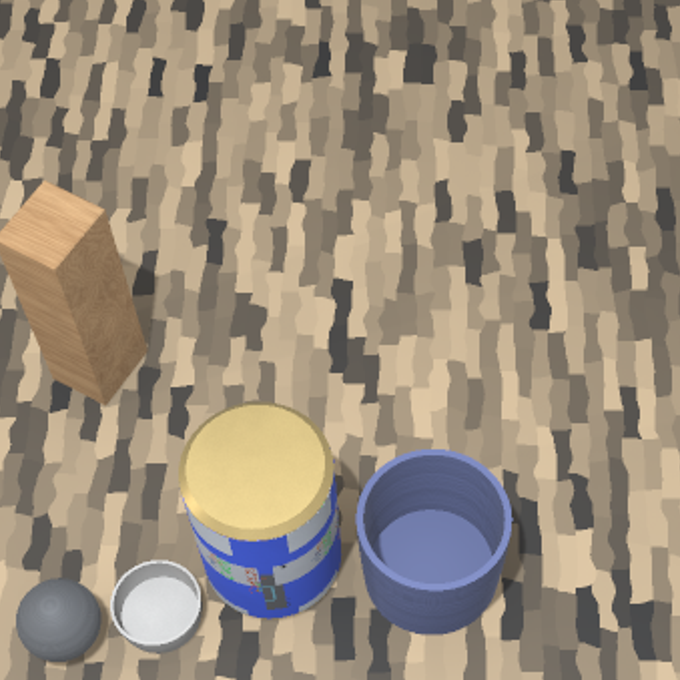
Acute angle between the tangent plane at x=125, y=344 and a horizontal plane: 90 degrees
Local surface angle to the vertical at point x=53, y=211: 90 degrees
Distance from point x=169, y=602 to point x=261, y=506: 0.121 metres
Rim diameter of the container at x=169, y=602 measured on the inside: 0.044 metres
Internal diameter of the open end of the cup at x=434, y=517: 0.070 metres
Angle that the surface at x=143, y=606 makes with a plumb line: 90 degrees
